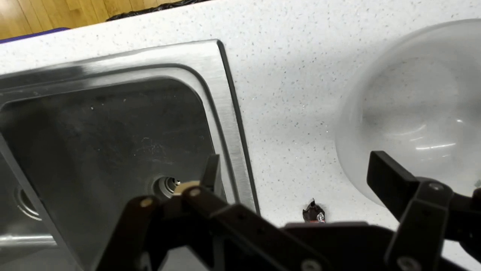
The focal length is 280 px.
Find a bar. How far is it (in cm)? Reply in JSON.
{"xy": [314, 213], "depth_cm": 42.8}
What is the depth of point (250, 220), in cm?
9.2
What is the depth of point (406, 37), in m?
0.312
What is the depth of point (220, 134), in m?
0.393
